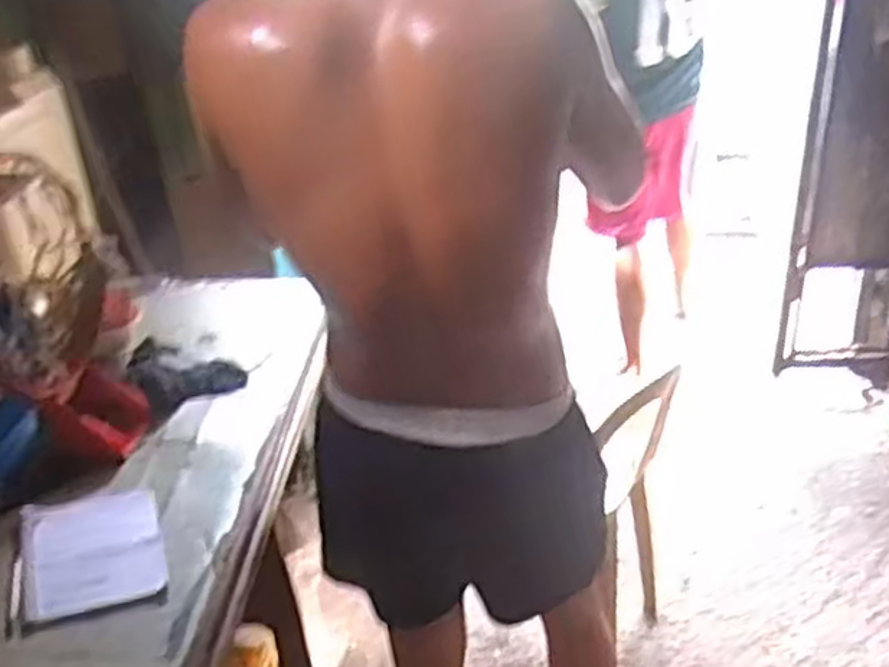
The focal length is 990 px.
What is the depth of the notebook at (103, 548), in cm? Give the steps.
Endpoints: (22, 568), (163, 540)
Real size ≈ 17.1 cm
Size in pixels = sqrt((163 - 22)^2 + (568 - 540)^2) = 144 px
Distance = focal length * real size / size in pixels = 990 * 17.1 / 144 = 117.6 cm
